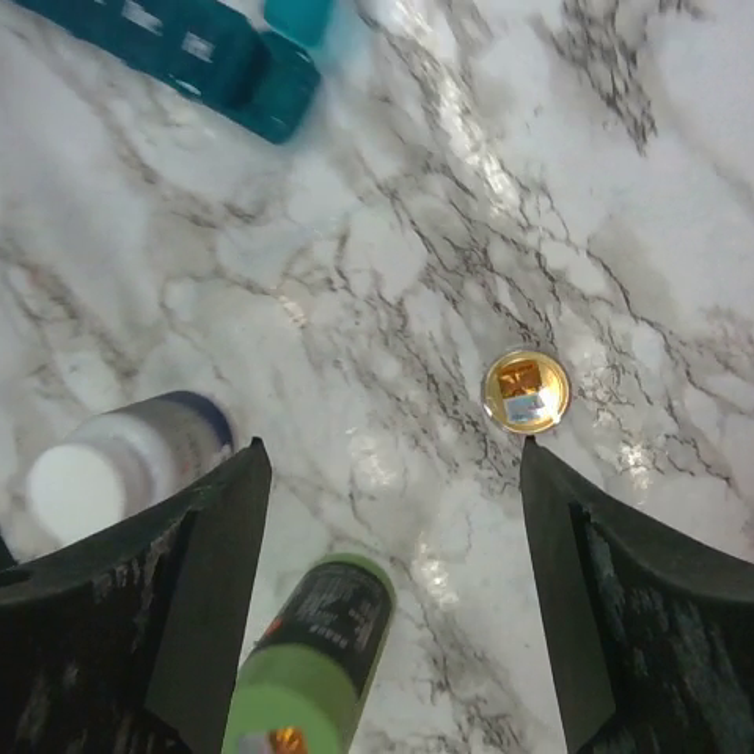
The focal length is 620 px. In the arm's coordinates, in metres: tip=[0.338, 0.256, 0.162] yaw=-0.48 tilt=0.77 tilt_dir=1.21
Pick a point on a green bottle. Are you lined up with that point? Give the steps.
Green bottle: at (305, 679)
Where the gripper would land, going straight down: (440, 390)
Error right in the picture ≈ -0.041 m
Error up in the picture ≈ -0.089 m
Picture right, in the arm's axes = (cos(yaw), sin(yaw)) = (cos(-0.48), sin(-0.48)) = (0.887, -0.462)
Picture up, in the arm's axes = (-sin(yaw), cos(yaw)) = (0.462, 0.887)
Move = error right × picture right + error up × picture up = -0.041 × (0.887, -0.462) + (-0.089) × (0.462, 0.887) = (-0.077, -0.060) m
Target = tip + move = (0.338, 0.256) + (-0.077, -0.060) = (0.261, 0.196) m
Distance to move = √((-0.077)² + (-0.060)²) = 0.098 m
Lined up (within 0.02 m)? 0.098 ≥ 0.02, so no
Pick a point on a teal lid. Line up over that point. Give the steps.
Teal lid: at (300, 22)
Where the gripper would land, going straight down: (440, 390)
Error right in the picture ≈ -0.053 m
Error up in the picture ≈ 0.154 m
Picture right, in the arm's axes = (cos(yaw), sin(yaw)) = (cos(-0.48), sin(-0.48)) = (0.887, -0.462)
Picture up, in the arm's axes = (-sin(yaw), cos(yaw)) = (0.462, 0.887)
Move = error right × picture right + error up × picture up = -0.053 × (0.887, -0.462) + 0.154 × (0.462, 0.887) = (0.024, 0.161) m
Target = tip + move = (0.338, 0.256) + (0.024, 0.161) = (0.362, 0.417) m
Distance to move = √(0.024² + 0.161²) = 0.163 m
Lined up before the move (within 0.02 m)? 0.163 ≥ 0.02, so no
